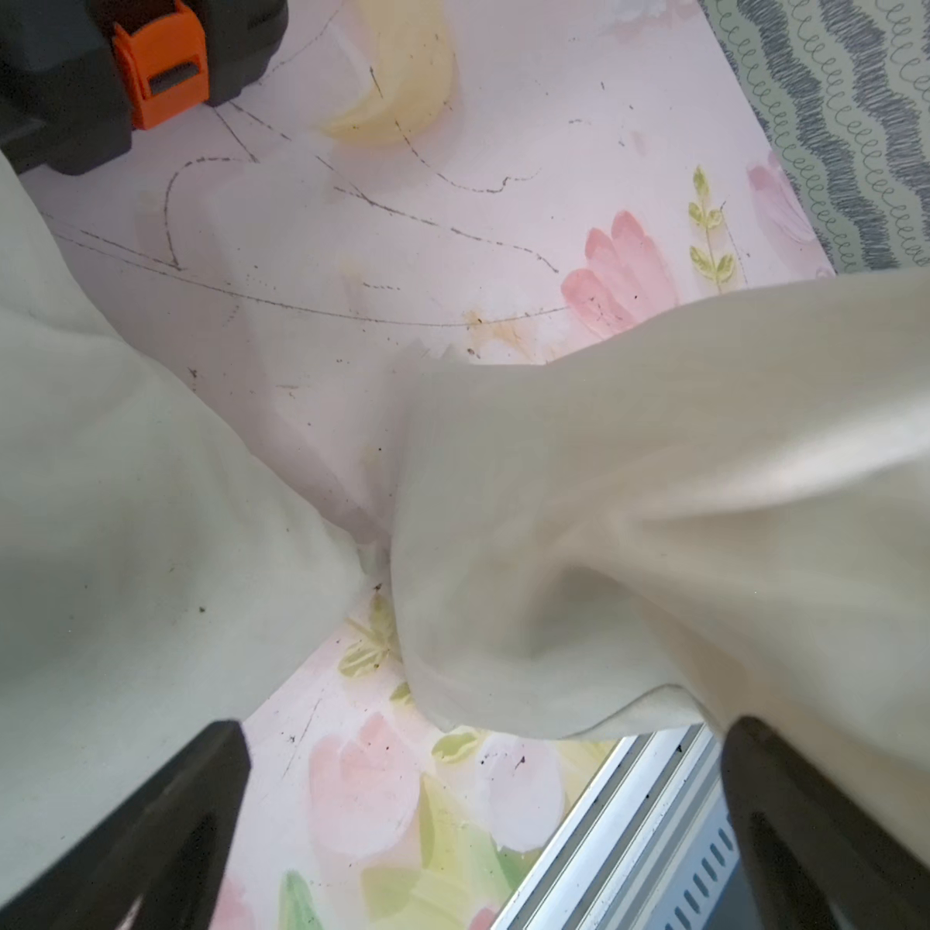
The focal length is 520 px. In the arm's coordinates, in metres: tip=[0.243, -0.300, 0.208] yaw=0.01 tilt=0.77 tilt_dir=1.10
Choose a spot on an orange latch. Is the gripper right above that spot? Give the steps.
Orange latch: at (160, 56)
Where the gripper would land: (329, 631)
Gap right in the image ≈ -0.089 m
Gap up in the image ≈ 0.225 m
Image right, in the arm's axes = (cos(yaw), sin(yaw)) = (cos(0.01), sin(0.01)) = (1.000, 0.010)
Image up, in the arm's axes = (-sin(yaw), cos(yaw)) = (-0.010, 1.000)
Move = gap right · image right + gap up · image up = -0.089 · (1.000, 0.010) + 0.225 · (-0.010, 1.000) = (-0.091, 0.224) m
Target = tip + move = (0.243, -0.300) + (-0.091, 0.224) = (0.152, -0.076) m
Length of the move = √((-0.091)² + 0.224²) = 0.242 m
Lined up (within 0.02 m)? 0.242 ≥ 0.02, so no
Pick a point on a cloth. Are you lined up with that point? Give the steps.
Cloth: at (41, 579)
Where the gripper would land: (329, 631)
Gap right in the image ≈ -0.093 m
Gap up in the image ≈ 0.028 m
Image right, in the arm's axes = (cos(yaw), sin(yaw)) = (cos(0.01), sin(0.01)) = (1.000, 0.010)
Image up, in the arm's axes = (-sin(yaw), cos(yaw)) = (-0.010, 1.000)
Move = gap right · image right + gap up · image up = -0.093 · (1.000, 0.010) + 0.028 · (-0.010, 1.000) = (-0.093, 0.027) m
Target = tip + move = (0.243, -0.300) + (-0.093, 0.027) = (0.150, -0.273) m
Length of the move = √((-0.093)² + 0.027²) = 0.097 m
Lined up (within 0.02 m)? 0.097 ≥ 0.02, so no
